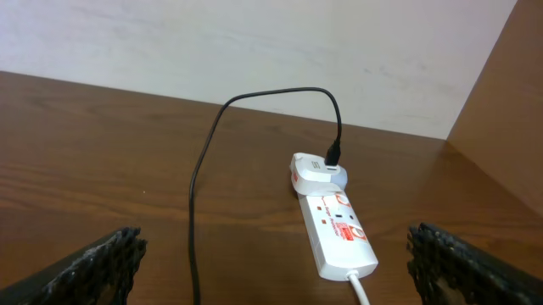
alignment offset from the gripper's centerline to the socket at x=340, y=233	8 centimeters right, 14 centimeters down
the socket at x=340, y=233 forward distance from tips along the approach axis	17 centimeters
